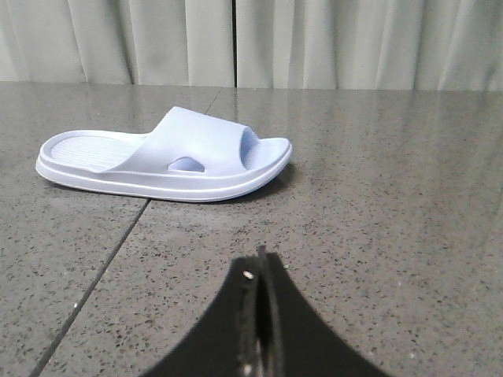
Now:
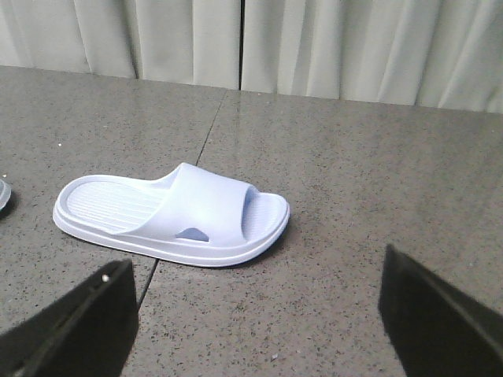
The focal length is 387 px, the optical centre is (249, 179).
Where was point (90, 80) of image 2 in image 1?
[85, 87]
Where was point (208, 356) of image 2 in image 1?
[207, 270]
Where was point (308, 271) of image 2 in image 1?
[318, 202]
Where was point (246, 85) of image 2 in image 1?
[242, 82]
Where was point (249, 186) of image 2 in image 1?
[246, 127]
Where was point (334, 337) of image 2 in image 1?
[354, 250]
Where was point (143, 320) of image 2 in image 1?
[131, 245]
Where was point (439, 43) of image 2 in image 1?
[430, 24]
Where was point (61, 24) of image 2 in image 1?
[58, 34]
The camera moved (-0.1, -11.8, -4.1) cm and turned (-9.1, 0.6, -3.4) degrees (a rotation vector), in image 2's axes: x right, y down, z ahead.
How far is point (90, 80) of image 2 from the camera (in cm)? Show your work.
Match in image 1: (85, 87)
Lens distortion: small
Without the rotation = (85, 87) rotated by (9.1, -0.6, 3.4) degrees = (79, 8)
Shift in y = 8 − 80 = -72 px
Pixels from centre = 8 − 179 = -171 px
Depth = (focal length × move down − pixels from centre × move ahead) ÷ shift = (387 × (-11.8) − (-171) × (-4.1)) ÷ (-72) = (-4566.6 − 701.1) ÷ (-72) = -5267.7 ÷ (-72) = 73.2 cm
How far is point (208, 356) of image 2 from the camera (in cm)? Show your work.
Match in image 1: (207, 270)
Lens distortion: small
Without the rotation = (207, 270) rotated by (9.1, -0.6, 3.4) degrees = (201, 204)
Shift in y = 204 − 356 = -152 px
Pixels from centre = 204 − 179 = 25 px
Depth = (focal length × move down − pixels from centre × move ahead) ÷ shift = (387 × (-11.8) − 25 × (-4.1)) ÷ (-152) = (-4566.6 − (-102.5)) ÷ (-152) = -4464.1 ÷ (-152) = 29.4 cm
